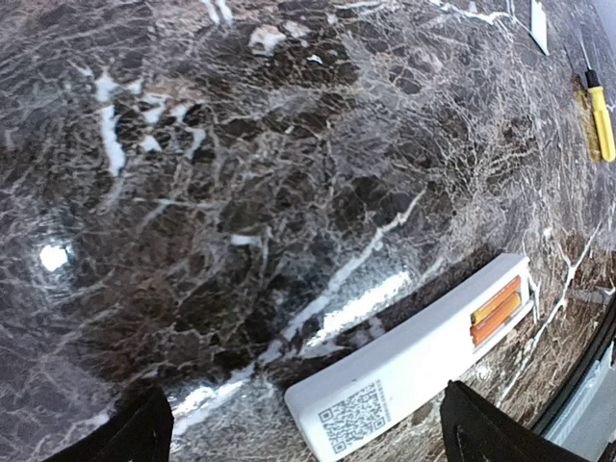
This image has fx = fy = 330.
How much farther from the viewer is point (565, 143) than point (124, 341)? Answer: 0.105 m
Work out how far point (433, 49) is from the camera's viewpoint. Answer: 0.152 m
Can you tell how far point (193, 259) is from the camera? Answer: 0.114 m
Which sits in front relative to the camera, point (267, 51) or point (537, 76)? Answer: point (267, 51)
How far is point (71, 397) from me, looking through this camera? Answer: 0.096 m
